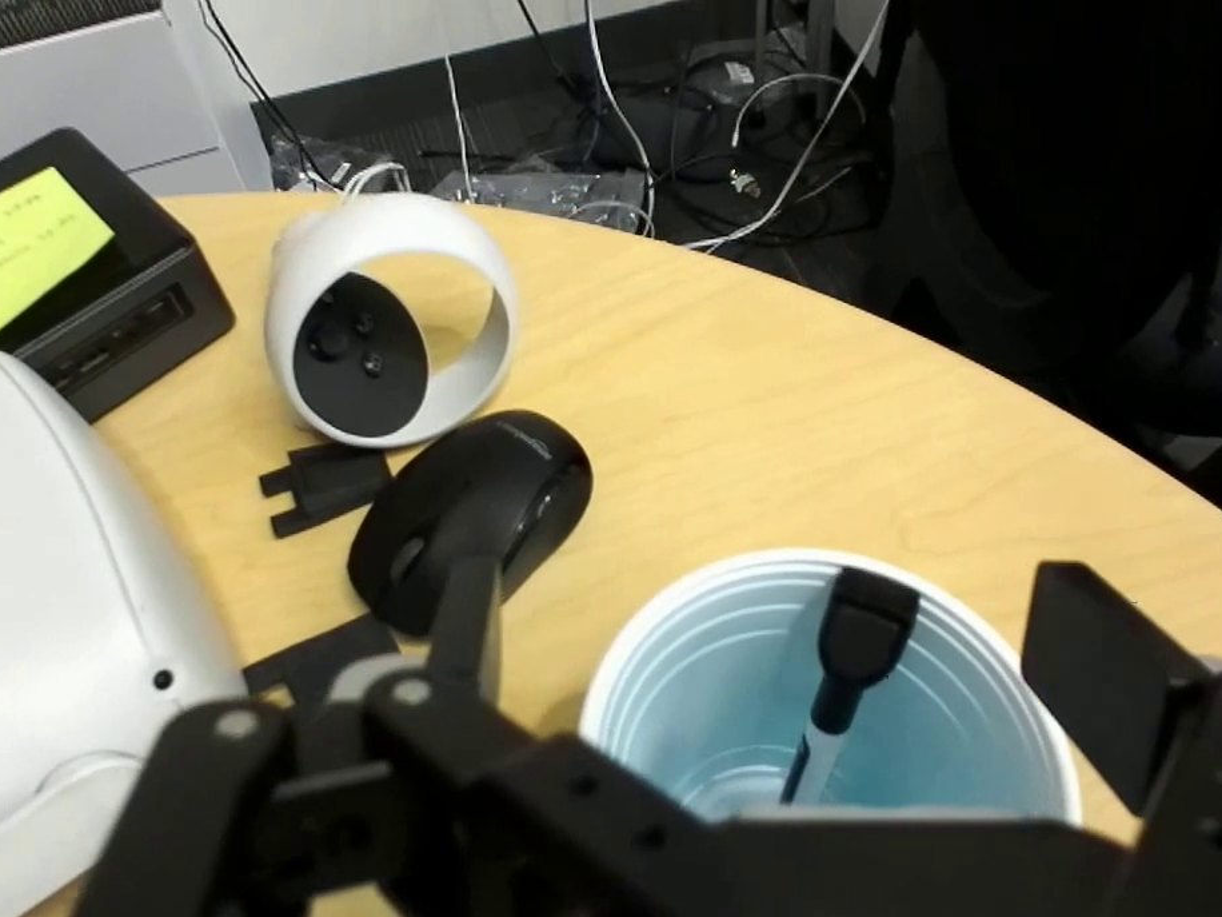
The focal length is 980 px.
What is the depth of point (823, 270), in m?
1.424
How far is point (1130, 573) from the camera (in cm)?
33.9
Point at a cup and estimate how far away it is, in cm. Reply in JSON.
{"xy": [707, 678], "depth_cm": 24.6}
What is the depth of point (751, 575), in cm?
22.2
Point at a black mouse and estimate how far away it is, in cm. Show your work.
Position in the image: (488, 498)
Edge pixels: (376, 614), (559, 426)
Size in the image = √((559 - 376)² + (614 - 426)²) = 262 px
True size ≈ 9.2 cm
Distance = focal length × true size / size in the image = 980 × 9.2 / 262 = 34.4 cm
